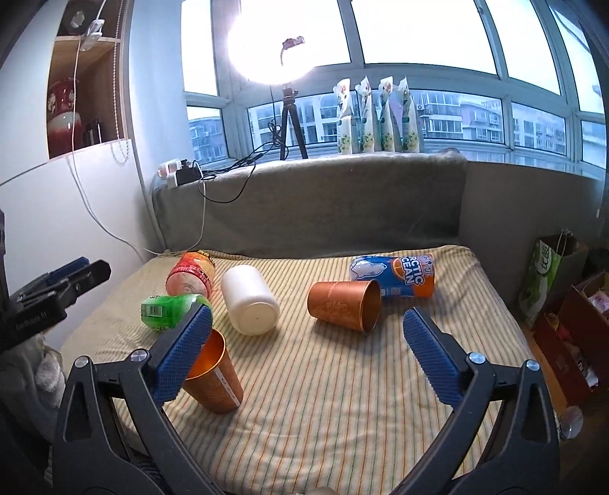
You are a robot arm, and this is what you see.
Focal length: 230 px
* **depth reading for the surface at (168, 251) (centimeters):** 64.1
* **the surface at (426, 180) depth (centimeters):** 43.1
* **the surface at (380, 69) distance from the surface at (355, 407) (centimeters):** 133.1
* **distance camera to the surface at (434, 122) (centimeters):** 102.9
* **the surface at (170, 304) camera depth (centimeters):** 29.6
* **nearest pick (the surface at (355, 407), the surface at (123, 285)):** surface at (355, 407)
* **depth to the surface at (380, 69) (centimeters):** 93.1
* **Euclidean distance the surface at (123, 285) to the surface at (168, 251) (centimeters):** 19.9
